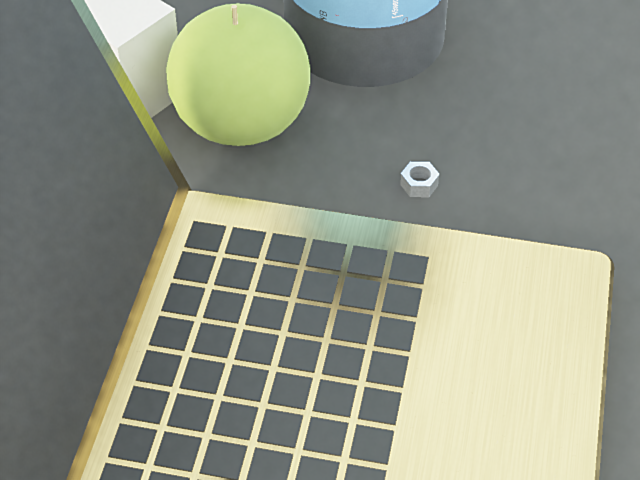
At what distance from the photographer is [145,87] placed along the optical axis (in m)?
0.65

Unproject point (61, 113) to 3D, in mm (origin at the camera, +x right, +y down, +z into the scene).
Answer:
(-104, -51, 519)

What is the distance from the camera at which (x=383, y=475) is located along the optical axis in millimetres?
513

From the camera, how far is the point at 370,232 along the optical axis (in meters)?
0.60

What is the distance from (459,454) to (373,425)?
3.7cm

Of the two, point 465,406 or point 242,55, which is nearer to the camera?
point 465,406

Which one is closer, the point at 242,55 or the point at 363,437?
the point at 363,437

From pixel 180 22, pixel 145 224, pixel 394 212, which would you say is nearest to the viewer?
pixel 145 224

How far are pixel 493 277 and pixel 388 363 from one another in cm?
6.9

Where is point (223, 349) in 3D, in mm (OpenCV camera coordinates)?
(-41, 47, 553)

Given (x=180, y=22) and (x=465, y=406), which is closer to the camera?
(x=465, y=406)

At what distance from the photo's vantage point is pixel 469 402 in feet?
1.76

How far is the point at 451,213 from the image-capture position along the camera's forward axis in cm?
62.3

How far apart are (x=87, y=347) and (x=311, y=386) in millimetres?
94

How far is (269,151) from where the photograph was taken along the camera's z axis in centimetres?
65.1

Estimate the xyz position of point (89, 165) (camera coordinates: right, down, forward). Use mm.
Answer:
(-96, -31, 536)

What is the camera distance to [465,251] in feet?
1.94

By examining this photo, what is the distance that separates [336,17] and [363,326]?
17.5cm

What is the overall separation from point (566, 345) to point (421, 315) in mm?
64

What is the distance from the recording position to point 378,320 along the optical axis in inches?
22.24

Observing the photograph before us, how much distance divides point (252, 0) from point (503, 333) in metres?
0.27

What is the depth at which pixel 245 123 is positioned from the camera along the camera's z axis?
24.28 inches

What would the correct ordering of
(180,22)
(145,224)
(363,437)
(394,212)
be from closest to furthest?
(363,437)
(145,224)
(394,212)
(180,22)
